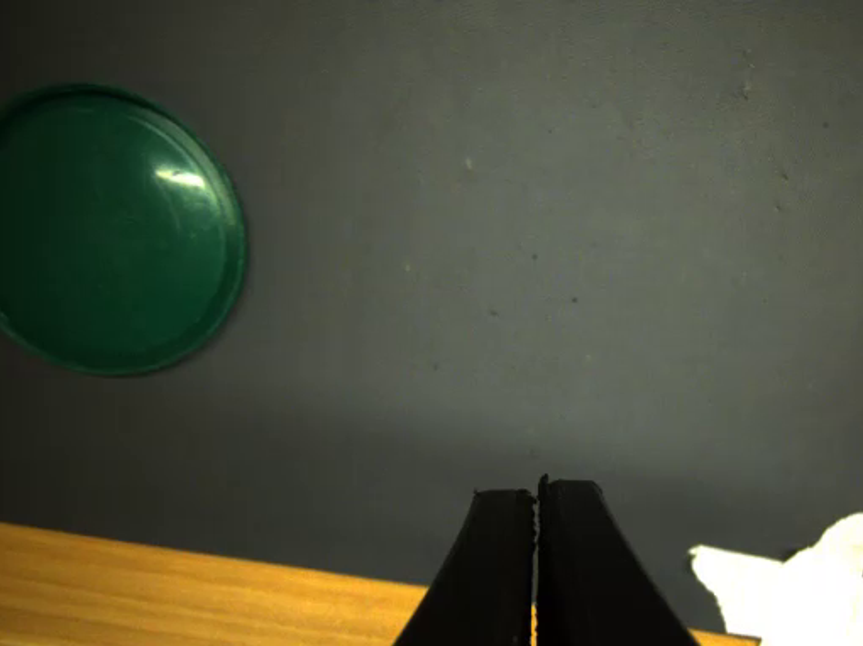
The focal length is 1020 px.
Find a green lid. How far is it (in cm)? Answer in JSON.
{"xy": [105, 230], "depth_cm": 31.0}
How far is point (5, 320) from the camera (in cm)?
31.4
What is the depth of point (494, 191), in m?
0.323
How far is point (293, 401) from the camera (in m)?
0.333
